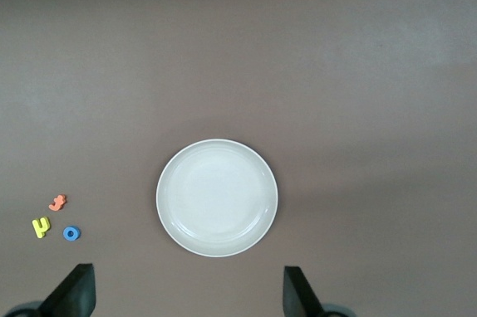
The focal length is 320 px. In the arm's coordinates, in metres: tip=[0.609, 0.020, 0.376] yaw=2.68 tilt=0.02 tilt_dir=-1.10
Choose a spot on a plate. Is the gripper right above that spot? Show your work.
Plate: at (217, 187)
Spot straight below the gripper: (207, 168)
Offset right in the picture ≈ 0.016 m
Offset up in the picture ≈ -0.033 m
Picture right, in the arm's axes = (cos(yaw), sin(yaw)) = (cos(2.68), sin(2.68)) = (-0.895, 0.445)
Picture up, in the arm's axes = (-sin(yaw), cos(yaw)) = (-0.445, -0.895)
Move = offset right × picture right + offset up × picture up = 0.016 × (-0.895, 0.445) + (-0.033) × (-0.445, -0.895) = (0.000, 0.037) m
Target = tip + move = (0.609, 0.020) + (0.000, 0.037) = (0.609, 0.057) m
Length of the move = √(0.000² + 0.037²) = 0.037 m
Lined up (within 0.02 m)? 0.037 ≥ 0.02, so no
